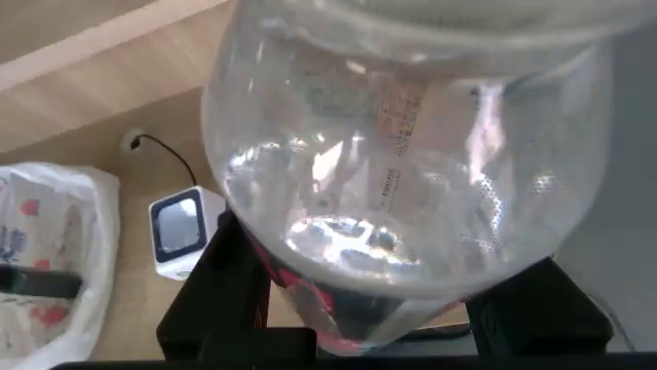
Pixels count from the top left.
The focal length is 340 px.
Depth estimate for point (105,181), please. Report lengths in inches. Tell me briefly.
Point (105,181) appears at a camera distance of 23.0 inches.
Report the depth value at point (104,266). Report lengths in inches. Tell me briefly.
Relative to the camera, point (104,266) sits at a depth of 20.5 inches.
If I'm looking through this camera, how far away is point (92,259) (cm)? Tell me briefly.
In this image, the depth of point (92,259) is roughly 57.6 centimeters.
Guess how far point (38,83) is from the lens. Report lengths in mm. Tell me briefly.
Point (38,83) has a depth from the camera of 599 millimeters.
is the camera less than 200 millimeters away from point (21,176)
No.
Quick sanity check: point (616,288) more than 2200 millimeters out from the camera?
No.
